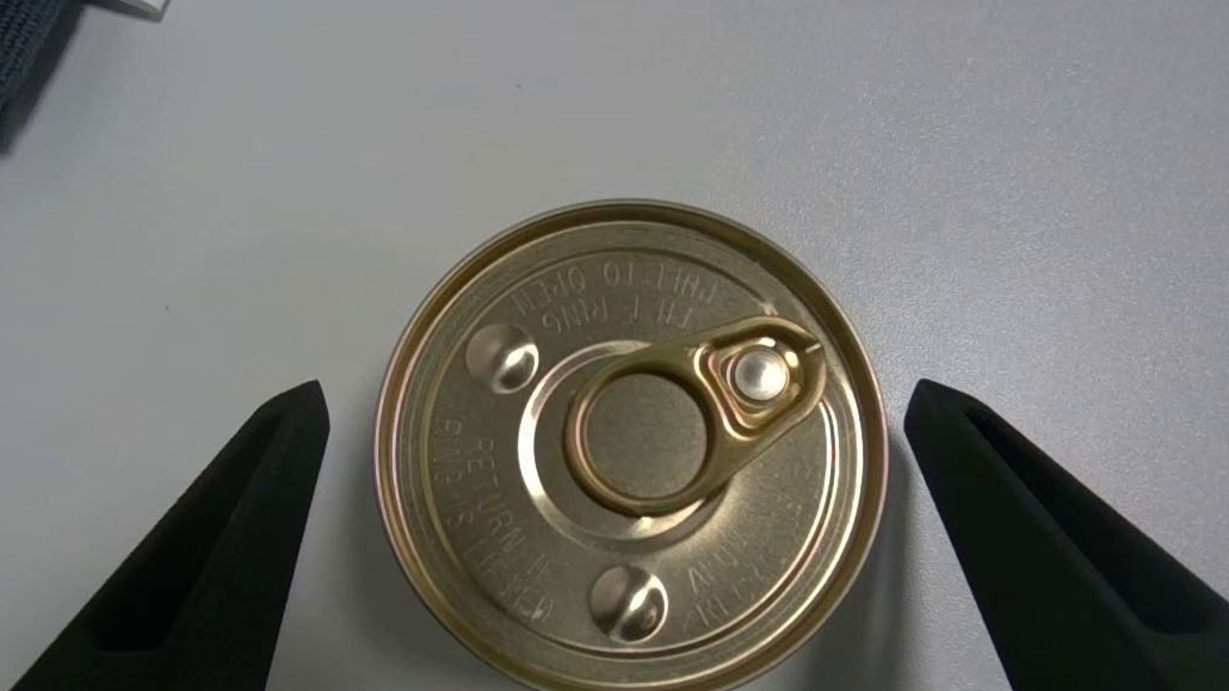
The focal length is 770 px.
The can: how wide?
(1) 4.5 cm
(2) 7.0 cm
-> (2) 7.0 cm
